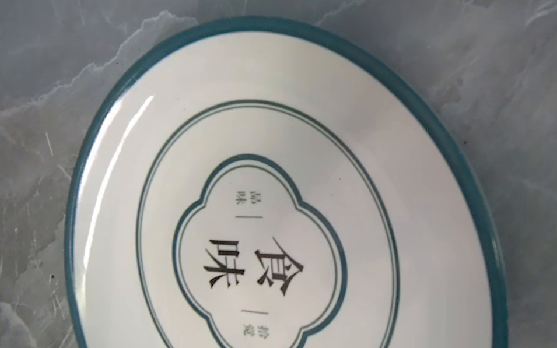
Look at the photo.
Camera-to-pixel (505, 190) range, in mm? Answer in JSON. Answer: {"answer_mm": 117}
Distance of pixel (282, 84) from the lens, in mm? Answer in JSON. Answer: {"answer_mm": 137}
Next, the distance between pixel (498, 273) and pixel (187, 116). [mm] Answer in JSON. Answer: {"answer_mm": 122}
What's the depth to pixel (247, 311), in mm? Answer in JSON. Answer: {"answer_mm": 160}
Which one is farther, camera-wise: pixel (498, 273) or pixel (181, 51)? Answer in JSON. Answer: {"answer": "pixel (181, 51)"}
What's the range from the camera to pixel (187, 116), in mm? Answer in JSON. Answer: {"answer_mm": 162}
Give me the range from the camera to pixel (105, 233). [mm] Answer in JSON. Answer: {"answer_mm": 187}
